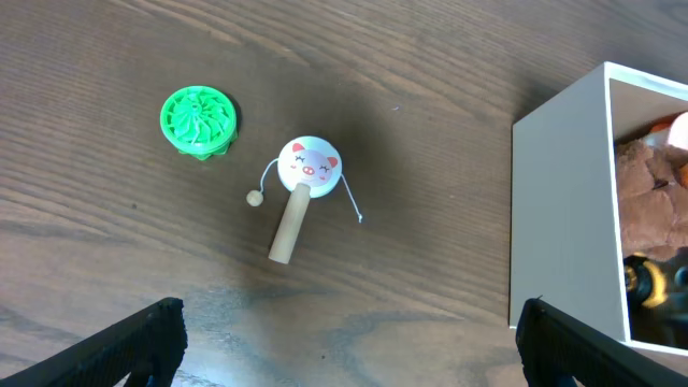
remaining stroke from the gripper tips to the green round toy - 18 cm
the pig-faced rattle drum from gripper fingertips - 19 cm
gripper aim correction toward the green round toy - 10 cm left; 1 cm up
